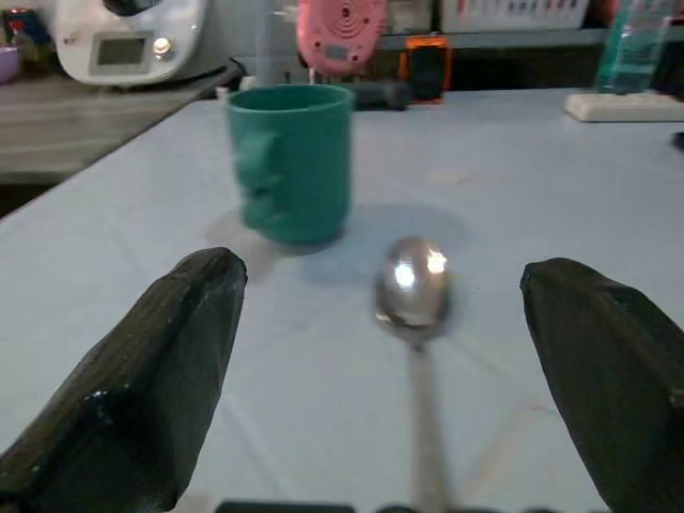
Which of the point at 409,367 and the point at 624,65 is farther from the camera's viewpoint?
the point at 624,65

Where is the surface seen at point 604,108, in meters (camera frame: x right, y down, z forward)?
(0.309, -0.167, 0.512)

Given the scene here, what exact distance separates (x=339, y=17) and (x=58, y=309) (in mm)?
534

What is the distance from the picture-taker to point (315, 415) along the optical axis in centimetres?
16.9

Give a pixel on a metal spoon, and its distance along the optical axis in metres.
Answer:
(415, 293), 0.225 metres

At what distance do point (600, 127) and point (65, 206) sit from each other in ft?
1.787

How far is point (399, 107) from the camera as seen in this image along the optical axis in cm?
58.4

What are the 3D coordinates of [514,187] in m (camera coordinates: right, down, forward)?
(0.138, -0.050, 0.350)

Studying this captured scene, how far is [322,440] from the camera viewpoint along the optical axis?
6.27 inches

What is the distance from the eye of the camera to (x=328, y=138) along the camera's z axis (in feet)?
0.783

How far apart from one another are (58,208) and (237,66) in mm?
751

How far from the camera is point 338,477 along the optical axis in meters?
0.147

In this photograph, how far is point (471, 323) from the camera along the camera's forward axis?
0.208m

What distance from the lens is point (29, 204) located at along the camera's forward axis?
1.215 ft

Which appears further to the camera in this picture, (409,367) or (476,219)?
(476,219)

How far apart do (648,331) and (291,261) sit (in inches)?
8.43

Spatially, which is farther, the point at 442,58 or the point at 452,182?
the point at 442,58

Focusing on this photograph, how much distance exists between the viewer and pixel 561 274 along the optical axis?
8.7cm
